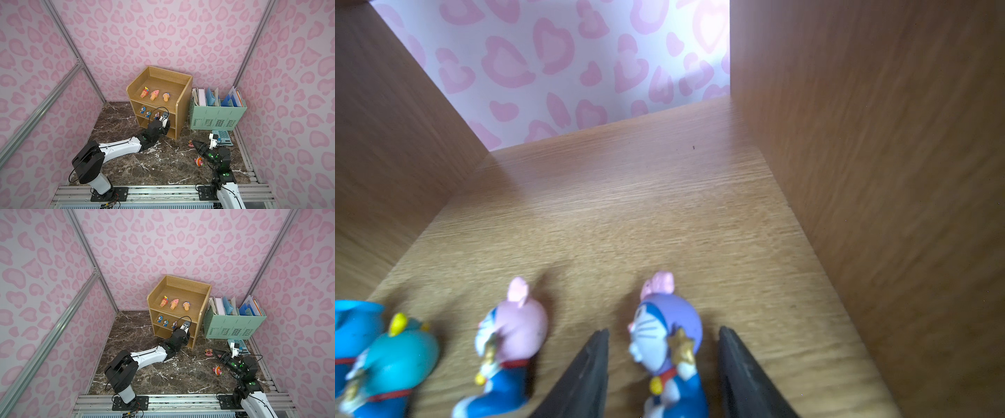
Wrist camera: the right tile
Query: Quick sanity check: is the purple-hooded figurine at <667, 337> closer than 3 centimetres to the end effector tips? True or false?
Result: true
